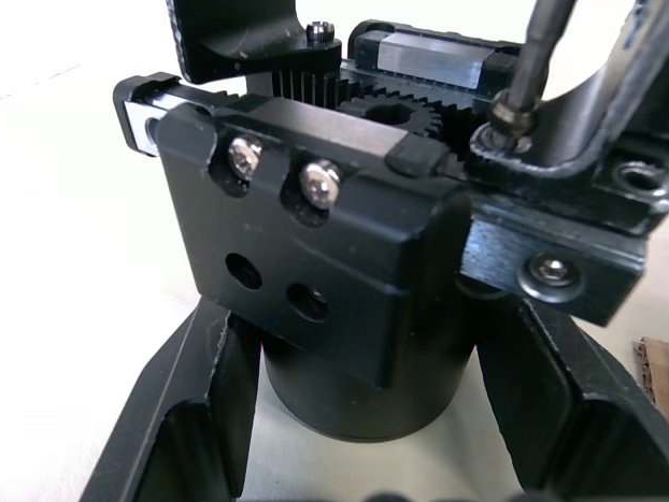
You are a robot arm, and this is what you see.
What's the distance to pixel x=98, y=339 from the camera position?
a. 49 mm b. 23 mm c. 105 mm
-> c. 105 mm
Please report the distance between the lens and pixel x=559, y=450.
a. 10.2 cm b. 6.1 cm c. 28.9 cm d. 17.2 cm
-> b. 6.1 cm
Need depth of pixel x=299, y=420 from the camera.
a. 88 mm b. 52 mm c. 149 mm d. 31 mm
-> a. 88 mm
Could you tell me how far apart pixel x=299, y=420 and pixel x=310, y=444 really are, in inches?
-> 0.2 in
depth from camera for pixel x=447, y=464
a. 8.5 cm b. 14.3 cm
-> a. 8.5 cm
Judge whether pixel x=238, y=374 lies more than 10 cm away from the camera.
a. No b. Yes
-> a. No
